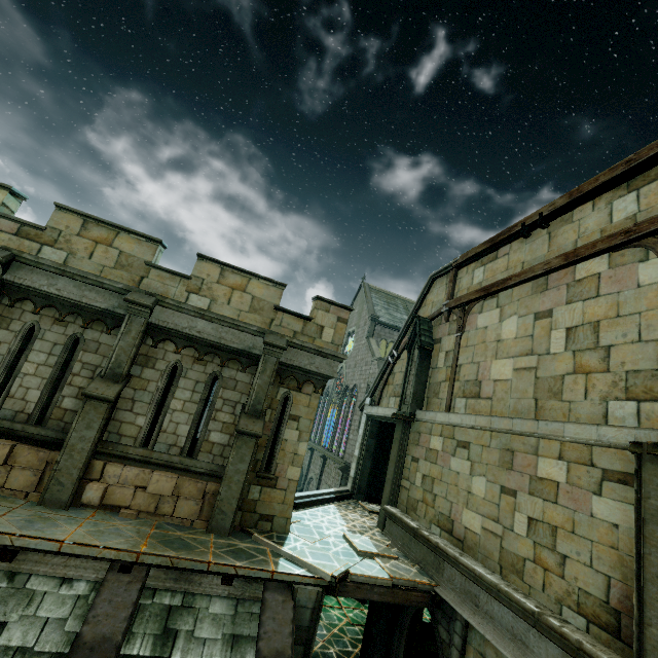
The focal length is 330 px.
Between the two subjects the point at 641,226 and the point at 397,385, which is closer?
the point at 641,226

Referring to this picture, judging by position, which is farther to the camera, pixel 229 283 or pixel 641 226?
pixel 229 283

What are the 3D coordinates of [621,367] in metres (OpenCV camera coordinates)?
(5.64, 0.74, 6.34)

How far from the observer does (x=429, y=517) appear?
9562 millimetres

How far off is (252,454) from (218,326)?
3.47 m

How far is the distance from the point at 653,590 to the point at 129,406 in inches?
402

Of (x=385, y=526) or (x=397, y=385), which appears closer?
(x=385, y=526)

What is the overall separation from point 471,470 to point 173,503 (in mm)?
7510

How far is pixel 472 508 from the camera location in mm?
8227

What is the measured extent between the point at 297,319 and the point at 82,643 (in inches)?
295

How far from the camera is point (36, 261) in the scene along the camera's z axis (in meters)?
7.83

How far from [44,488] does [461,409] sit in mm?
10635

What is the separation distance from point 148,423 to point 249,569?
4135 mm

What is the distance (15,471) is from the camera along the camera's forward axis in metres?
7.08

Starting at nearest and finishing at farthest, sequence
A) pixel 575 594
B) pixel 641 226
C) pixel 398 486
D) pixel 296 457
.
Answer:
1. pixel 575 594
2. pixel 641 226
3. pixel 296 457
4. pixel 398 486

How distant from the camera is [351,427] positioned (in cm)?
3014

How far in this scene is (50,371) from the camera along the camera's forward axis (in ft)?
25.6

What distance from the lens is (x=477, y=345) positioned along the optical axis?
10383 mm

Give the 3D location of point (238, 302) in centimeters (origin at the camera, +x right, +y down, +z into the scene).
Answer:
(-256, -74, 924)

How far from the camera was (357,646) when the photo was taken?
12.2m

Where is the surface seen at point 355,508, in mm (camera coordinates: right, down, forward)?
(1063, 7277, 13344)

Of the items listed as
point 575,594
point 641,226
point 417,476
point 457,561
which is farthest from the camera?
point 417,476

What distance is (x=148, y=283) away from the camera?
28.3 feet
